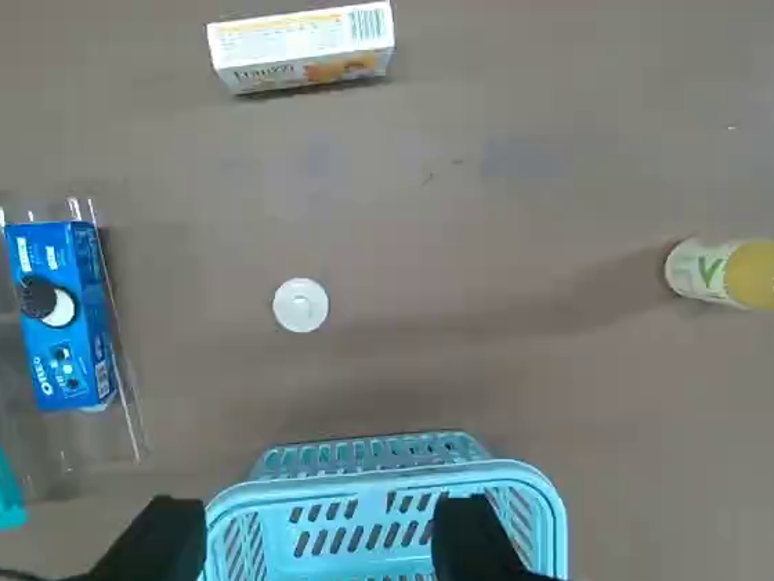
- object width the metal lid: 2.5 inches
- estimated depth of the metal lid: 23.0 inches
